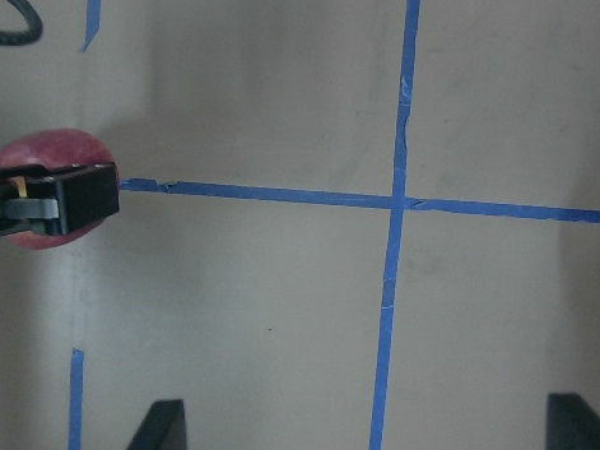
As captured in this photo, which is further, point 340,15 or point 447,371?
point 447,371

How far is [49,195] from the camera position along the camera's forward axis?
0.975 feet

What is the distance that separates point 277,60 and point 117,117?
0.130 metres

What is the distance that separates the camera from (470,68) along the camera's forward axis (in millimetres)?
444

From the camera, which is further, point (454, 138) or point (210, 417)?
point (210, 417)

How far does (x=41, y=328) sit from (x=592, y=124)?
463 millimetres

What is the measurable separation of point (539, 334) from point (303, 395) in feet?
0.645

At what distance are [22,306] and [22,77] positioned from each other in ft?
0.589

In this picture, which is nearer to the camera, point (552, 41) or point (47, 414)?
point (552, 41)

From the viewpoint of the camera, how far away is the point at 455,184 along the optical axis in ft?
1.503

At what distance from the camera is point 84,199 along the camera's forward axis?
31.7 cm

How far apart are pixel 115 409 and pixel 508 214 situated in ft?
1.155

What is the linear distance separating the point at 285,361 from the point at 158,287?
0.386 ft

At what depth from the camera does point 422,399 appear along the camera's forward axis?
485 millimetres

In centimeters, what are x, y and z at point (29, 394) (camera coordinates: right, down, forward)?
(-21.8, 13.6, 48.9)

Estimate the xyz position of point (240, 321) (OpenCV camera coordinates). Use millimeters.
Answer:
(-48, 77, 478)

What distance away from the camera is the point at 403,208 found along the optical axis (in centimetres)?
46.2

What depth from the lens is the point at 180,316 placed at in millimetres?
478

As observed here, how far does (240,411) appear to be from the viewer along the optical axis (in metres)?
0.490

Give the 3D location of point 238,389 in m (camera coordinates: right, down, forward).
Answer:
(-0.049, 0.133, 0.487)

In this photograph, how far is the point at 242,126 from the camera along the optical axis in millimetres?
455
